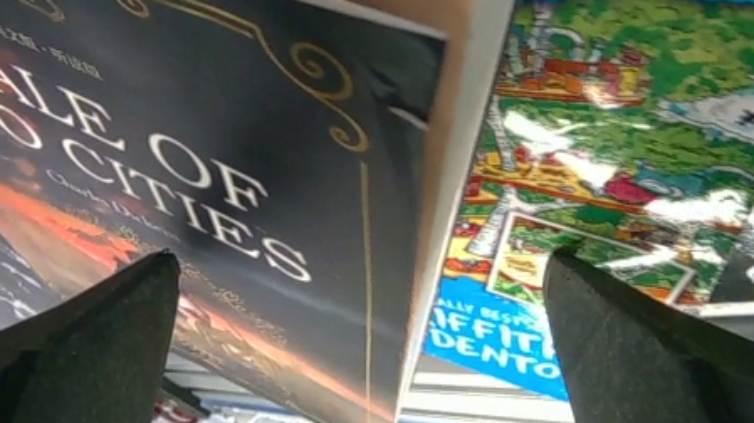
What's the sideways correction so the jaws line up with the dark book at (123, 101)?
37 mm left.
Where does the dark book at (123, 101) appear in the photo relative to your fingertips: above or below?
Above.
